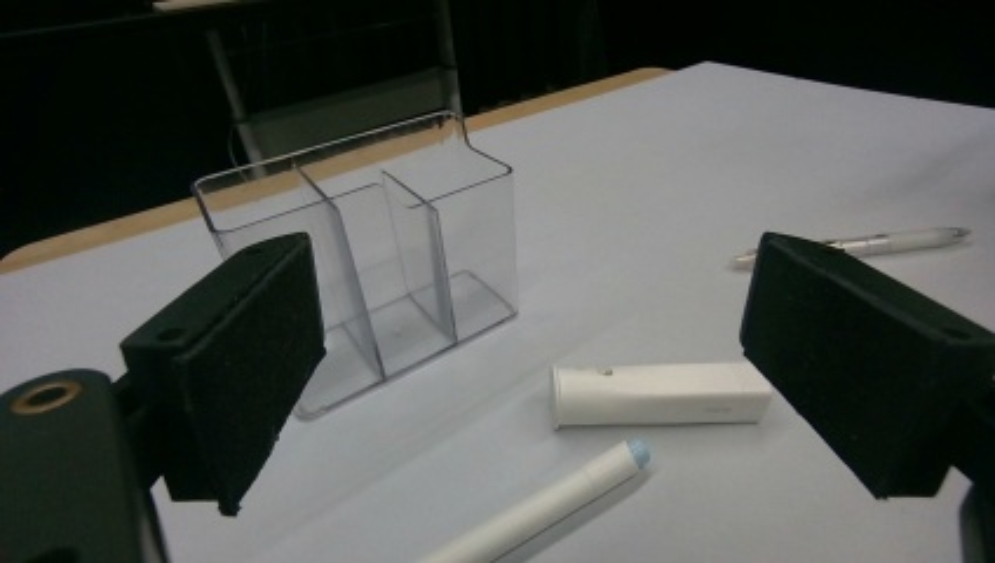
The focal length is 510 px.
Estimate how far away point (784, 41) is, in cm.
81.5
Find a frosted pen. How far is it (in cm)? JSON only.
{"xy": [608, 470], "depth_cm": 19.5}
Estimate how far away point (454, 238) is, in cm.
23.3
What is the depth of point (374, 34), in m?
1.944
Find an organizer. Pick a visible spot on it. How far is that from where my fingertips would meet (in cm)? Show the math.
Where the fingertips would meet: at (542, 290), depth ≈ 11.2 cm
Organizer: at (423, 285), depth ≈ 23.6 cm
Ahead = object depth - fingertip depth = 23.6 - 11.2 = 12.4 cm
Right of the fingertips ≈ -4.4 cm
Down from the fingertips ≈ 0.0 cm
Total distance = √(ahead² + right² + down²) = √(12.4² + (-4.4)² + 0.0²) = 13.2 cm
